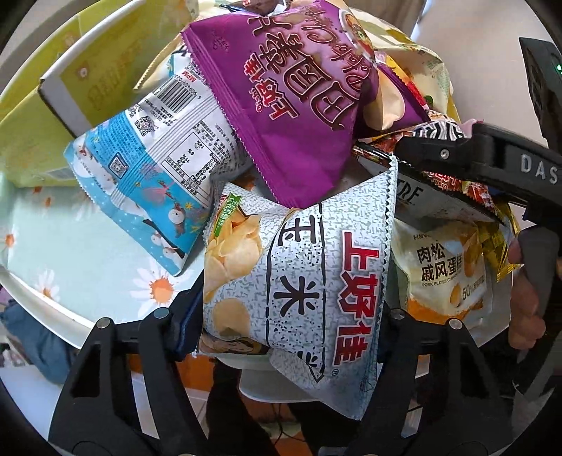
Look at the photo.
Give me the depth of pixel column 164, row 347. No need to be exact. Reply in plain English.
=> From where the picture was taken, pixel column 164, row 347 is about 6 centimeters away.
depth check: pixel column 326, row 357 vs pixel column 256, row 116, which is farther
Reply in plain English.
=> For pixel column 326, row 357 versus pixel column 256, row 116, the deeper object is pixel column 256, row 116.
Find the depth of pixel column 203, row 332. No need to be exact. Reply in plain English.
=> From the viewpoint of this photo, pixel column 203, row 332 is 8 centimeters away.
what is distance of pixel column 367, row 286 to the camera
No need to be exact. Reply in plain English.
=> Pixel column 367, row 286 lies at roughly 7 centimeters from the camera.
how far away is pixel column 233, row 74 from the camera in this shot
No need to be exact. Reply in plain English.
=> Along the camera's viewing axis, pixel column 233, row 74 is 8 centimeters out.
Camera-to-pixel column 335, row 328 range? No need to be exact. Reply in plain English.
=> The estimated depth of pixel column 335, row 328 from the camera is 6 centimeters.
